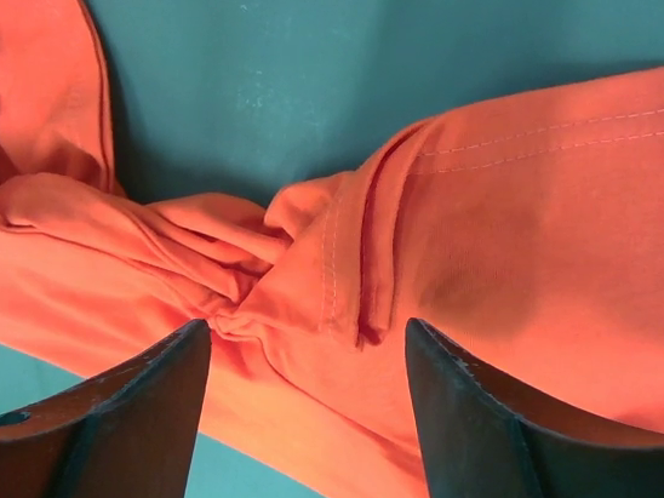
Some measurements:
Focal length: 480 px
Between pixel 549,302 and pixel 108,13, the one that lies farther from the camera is pixel 108,13.
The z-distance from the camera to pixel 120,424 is 77 millimeters.
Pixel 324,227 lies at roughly 168 millimeters from the camera.
